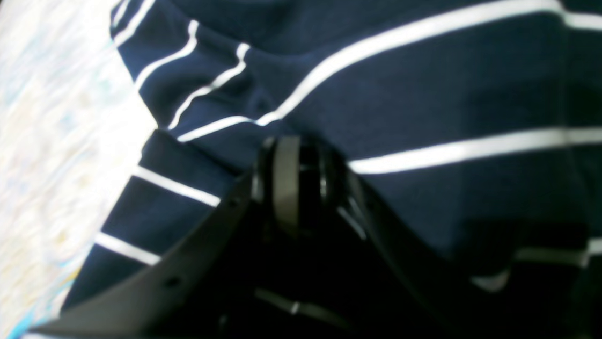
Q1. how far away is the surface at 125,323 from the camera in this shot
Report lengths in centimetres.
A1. 4.5 cm

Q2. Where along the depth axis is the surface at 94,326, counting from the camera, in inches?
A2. 1.7 in

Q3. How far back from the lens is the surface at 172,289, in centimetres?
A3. 5.3 cm

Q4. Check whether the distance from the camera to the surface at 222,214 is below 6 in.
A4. yes

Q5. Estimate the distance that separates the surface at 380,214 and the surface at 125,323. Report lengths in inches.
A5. 2.3 in

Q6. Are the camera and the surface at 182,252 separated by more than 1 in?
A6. yes

